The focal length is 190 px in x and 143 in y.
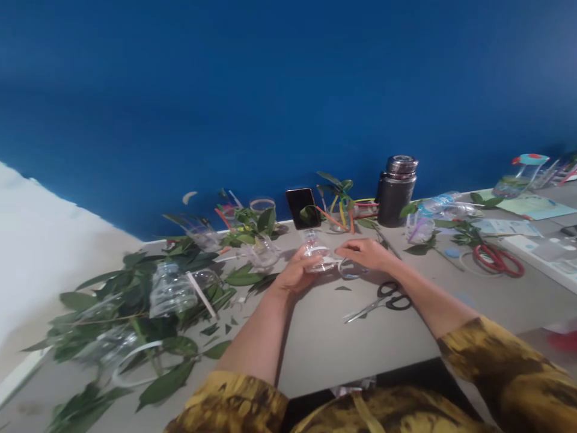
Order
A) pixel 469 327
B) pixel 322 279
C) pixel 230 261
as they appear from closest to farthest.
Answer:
pixel 469 327 < pixel 322 279 < pixel 230 261

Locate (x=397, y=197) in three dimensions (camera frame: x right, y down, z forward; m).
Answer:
(0.281, -0.068, 0.441)

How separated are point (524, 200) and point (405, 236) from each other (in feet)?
1.675

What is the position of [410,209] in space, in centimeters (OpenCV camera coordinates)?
(29.6, -2.3, 41.0)

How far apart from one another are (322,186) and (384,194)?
170 millimetres

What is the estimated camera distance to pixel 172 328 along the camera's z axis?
0.430m

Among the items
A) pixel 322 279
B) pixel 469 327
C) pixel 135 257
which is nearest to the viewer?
pixel 469 327

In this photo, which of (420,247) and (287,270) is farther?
(420,247)

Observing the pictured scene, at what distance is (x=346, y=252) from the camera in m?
0.372

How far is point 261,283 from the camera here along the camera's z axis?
0.463 metres

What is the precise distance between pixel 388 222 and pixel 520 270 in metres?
0.328

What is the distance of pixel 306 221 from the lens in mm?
554

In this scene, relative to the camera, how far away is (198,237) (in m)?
0.636

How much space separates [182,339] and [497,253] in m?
0.708

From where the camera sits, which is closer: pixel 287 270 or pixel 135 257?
pixel 287 270

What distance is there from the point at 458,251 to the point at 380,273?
225 mm

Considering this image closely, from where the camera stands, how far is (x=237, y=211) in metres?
0.483

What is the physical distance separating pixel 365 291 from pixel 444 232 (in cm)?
32.6

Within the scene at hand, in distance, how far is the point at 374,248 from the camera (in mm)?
349

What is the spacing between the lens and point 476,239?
1.327ft

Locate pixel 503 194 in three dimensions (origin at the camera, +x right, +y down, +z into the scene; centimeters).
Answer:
(76.5, -10.4, 51.9)

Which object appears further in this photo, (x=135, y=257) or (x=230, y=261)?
(x=135, y=257)

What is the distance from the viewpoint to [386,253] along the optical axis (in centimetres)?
33.9
